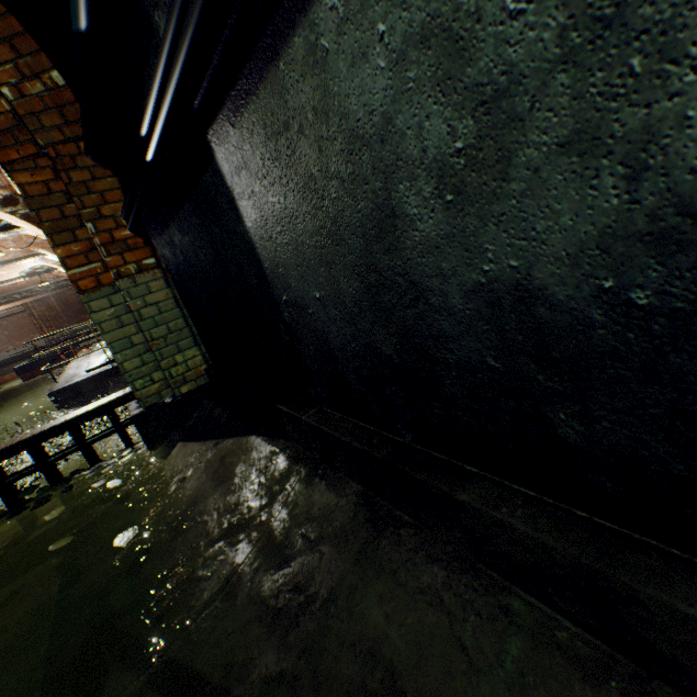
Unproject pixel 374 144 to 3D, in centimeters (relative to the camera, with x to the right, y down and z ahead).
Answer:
(6, -45, 77)

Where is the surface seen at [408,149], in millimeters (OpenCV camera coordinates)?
(122, -403, 712)

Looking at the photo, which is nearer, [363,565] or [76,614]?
[363,565]

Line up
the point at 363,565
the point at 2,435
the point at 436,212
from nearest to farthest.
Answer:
the point at 436,212
the point at 363,565
the point at 2,435

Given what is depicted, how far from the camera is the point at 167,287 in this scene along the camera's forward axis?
3087mm

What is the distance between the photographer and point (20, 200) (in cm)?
875

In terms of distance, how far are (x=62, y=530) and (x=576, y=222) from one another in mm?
3872

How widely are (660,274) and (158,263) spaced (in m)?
3.34

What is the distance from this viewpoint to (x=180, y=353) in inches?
125

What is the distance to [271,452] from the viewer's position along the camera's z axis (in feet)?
6.41

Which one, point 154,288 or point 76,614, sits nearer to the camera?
point 76,614

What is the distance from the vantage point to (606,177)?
490 mm

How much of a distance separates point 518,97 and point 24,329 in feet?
160

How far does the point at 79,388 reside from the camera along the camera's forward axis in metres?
9.04

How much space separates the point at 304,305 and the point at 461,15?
0.97m

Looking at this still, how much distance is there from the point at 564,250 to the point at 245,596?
162 centimetres

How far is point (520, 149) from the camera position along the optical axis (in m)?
0.56

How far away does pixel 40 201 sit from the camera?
269 centimetres

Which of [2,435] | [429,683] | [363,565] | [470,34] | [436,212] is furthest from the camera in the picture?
[2,435]

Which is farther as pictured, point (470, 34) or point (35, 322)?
point (35, 322)

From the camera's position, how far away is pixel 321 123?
870 mm

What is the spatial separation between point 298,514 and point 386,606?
59 centimetres

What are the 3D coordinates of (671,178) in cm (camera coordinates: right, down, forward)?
(41, -21, 44)
